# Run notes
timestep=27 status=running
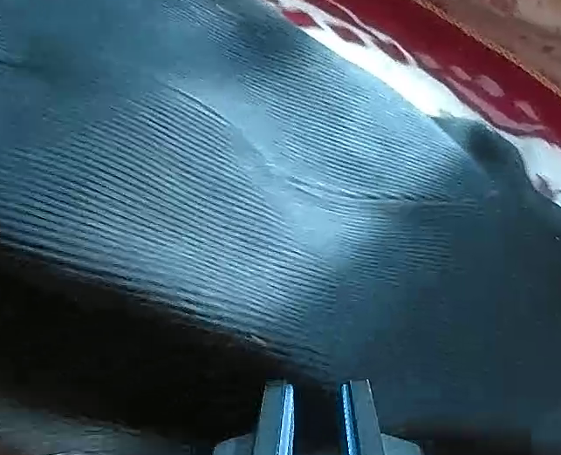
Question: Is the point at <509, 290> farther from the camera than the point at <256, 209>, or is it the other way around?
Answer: the point at <509, 290>

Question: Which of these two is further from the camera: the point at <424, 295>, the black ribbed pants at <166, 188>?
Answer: the point at <424, 295>

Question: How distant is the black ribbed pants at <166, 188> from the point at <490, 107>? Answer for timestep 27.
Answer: 10.3 in

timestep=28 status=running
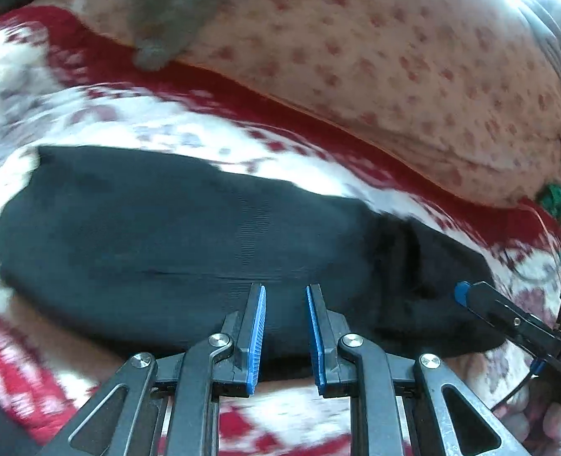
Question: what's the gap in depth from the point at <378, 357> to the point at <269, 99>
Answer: 11.8 in

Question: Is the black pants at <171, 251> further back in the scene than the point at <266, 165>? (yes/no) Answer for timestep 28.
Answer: no

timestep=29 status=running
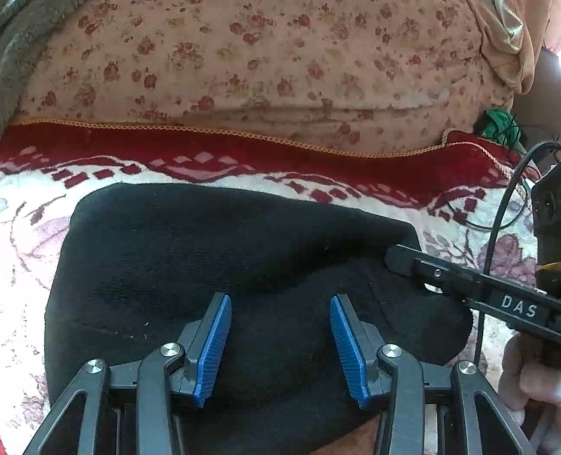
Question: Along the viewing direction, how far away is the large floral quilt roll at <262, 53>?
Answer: 12.9 in

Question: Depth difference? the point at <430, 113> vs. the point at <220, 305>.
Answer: 12.9 in

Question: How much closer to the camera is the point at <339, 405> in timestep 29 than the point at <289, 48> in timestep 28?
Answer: 9.4 in

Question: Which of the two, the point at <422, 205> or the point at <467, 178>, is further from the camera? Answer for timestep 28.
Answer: the point at <467, 178>

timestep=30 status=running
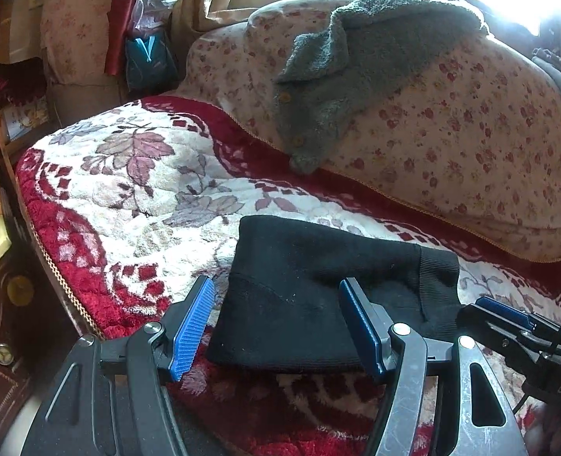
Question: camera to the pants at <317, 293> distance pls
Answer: 7.6 in

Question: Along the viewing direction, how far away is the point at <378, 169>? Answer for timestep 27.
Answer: 6.9 in

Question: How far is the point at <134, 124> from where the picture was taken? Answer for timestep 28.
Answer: 8.9 in

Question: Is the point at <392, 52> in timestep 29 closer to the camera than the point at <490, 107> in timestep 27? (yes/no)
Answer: no

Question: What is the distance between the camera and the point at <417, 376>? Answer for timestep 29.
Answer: 2.4 in

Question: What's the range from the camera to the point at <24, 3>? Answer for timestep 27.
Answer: 5.1 in

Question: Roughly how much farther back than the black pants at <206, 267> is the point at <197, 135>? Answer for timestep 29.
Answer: 8.4 in

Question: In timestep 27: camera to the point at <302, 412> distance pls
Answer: 5.0 in

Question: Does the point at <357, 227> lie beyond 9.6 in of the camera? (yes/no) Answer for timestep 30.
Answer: yes

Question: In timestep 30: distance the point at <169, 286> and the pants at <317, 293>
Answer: 6.4 in

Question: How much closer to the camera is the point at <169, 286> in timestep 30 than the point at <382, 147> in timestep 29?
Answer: 7.6 in

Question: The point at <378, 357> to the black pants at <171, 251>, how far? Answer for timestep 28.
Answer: 5.0 in

